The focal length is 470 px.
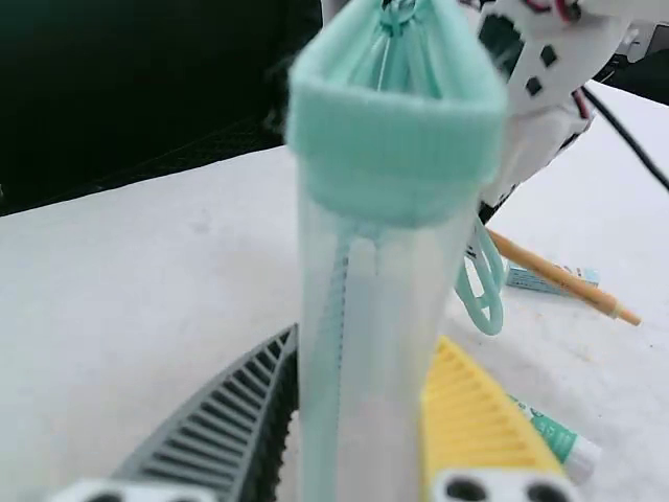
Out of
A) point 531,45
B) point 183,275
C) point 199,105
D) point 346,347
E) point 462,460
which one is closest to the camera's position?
point 462,460

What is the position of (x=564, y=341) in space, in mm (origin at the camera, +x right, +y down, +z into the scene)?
(138, 54, 286)

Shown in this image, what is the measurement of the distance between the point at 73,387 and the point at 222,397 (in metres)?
0.213

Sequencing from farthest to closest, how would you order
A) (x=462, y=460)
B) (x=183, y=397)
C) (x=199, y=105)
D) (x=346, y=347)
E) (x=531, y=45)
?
(x=199, y=105), (x=183, y=397), (x=531, y=45), (x=346, y=347), (x=462, y=460)

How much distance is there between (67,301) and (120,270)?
4.0 cm

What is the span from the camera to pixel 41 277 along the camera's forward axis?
1.126 feet

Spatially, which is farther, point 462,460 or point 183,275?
point 183,275

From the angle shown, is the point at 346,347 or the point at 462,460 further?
the point at 346,347

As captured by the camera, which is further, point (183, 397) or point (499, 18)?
point (183, 397)

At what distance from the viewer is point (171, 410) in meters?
0.259

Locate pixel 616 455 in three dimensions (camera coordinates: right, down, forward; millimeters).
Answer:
(138, 100, 232)

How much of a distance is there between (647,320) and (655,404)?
0.209 ft

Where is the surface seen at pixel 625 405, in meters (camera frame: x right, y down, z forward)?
(0.155, 0.082, 0.253)

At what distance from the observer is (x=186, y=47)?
0.562 m

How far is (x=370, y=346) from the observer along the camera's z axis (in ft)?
0.373

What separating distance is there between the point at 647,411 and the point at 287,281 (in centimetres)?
22.6

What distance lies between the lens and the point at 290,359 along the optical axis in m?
0.125

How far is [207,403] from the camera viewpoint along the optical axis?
0.103m

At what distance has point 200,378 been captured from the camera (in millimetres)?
275

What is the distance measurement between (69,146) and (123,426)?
436 mm

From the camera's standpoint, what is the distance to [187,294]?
32.8cm

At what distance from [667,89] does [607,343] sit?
1596 millimetres

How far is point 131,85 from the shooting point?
555 millimetres
